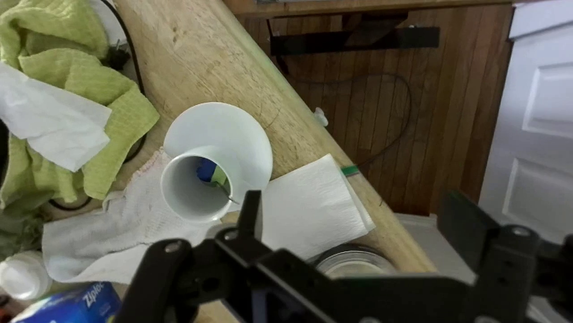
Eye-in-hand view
### How far into the scene is the white mug seen at (195, 188), counting from the camera? (in centimeters)
47.5

### How far does the camera sit from the crumpled white towel seen at (130, 228)? (in centimeters)
52.5

### Please tell me the depth of the folded white napkin seen at (309, 207) as seen from the camera. (in centimeters)
52.3

